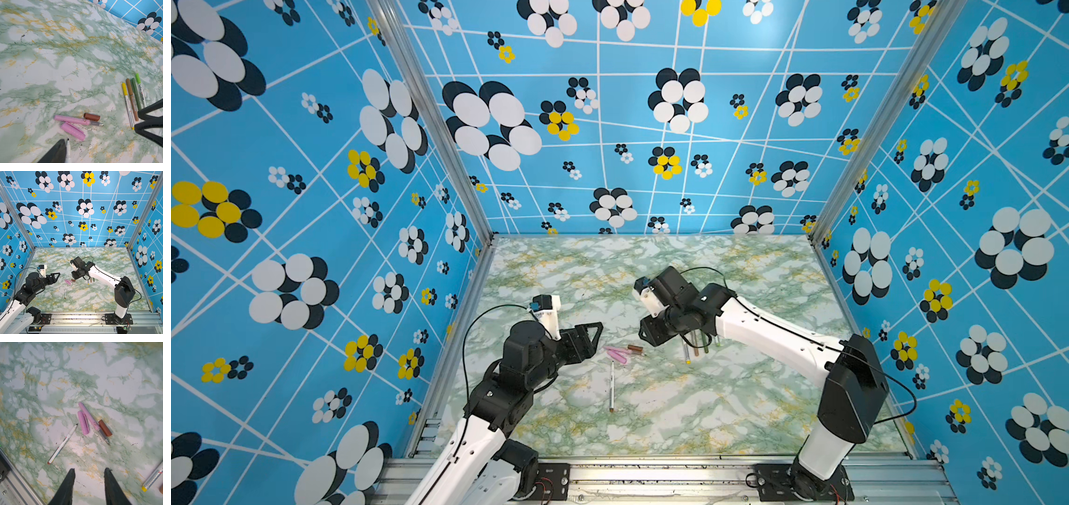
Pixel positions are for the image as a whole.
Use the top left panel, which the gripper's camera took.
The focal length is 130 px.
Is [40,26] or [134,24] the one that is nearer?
[40,26]

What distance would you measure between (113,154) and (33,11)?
0.41 metres

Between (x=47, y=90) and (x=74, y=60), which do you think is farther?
(x=74, y=60)

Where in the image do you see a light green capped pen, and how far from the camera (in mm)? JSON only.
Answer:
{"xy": [141, 90], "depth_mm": 452}

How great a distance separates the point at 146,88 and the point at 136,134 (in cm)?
19.8

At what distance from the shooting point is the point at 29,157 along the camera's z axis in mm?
262

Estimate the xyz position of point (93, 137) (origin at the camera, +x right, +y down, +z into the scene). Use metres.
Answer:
(0.032, 0.125, 0.320)

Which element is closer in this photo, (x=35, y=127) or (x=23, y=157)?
(x=23, y=157)

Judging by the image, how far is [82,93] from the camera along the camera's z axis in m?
0.35

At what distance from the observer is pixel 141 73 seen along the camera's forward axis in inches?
19.89

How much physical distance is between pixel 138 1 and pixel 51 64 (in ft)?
1.68

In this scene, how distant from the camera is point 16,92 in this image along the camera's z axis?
11.42 inches

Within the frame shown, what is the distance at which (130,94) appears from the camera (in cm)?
42.1

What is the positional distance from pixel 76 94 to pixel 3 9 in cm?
25.1

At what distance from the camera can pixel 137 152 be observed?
356 mm

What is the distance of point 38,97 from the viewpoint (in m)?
0.30

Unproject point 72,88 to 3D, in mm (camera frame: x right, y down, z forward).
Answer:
(-18, 14, 344)

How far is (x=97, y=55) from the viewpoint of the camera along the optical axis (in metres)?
0.42
